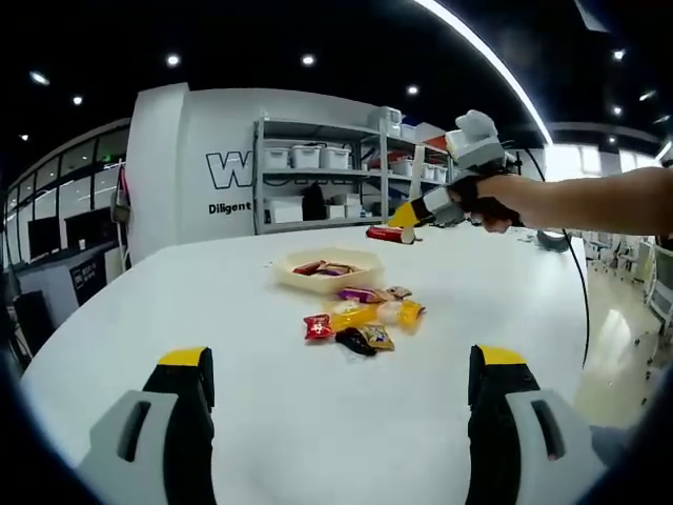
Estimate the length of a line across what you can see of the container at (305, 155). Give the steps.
Physical span ≈ 28.9 cm
Edges: (291, 157), (319, 157)
Apparent span = 319 - 291 = 28 px
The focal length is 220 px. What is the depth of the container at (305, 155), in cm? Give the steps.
Distance from the camera = focal length * physical span / apparent span = 220 * 28.9 / 28 = 227.1 cm
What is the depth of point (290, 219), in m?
2.29
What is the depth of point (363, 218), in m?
2.62
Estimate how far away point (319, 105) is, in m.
2.73
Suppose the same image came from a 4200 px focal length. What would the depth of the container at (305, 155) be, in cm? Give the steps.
Distance from the camera = focal length * physical span / apparent span = 4200 * 28.9 / 28 = 4335.0 cm
